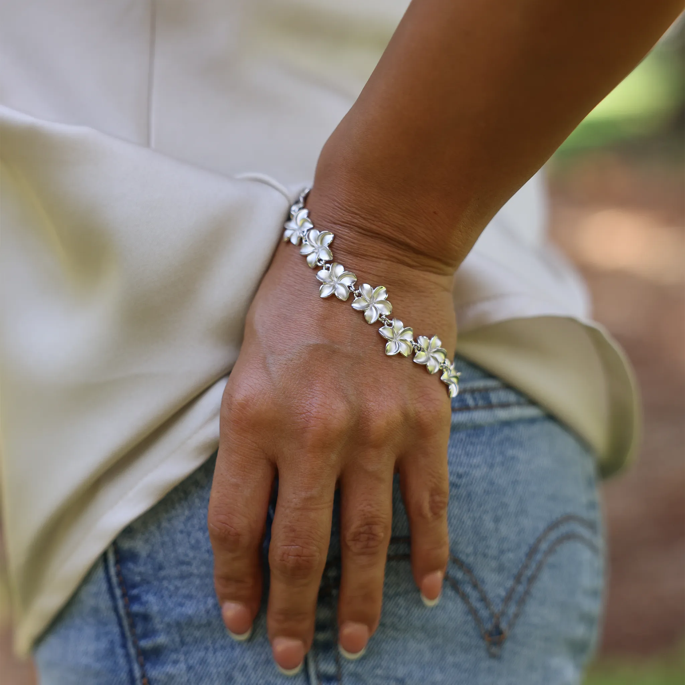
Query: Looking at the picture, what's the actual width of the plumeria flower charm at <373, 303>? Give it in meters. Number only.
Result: 0.014
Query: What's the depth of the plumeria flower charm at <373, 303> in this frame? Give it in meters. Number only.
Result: 0.342
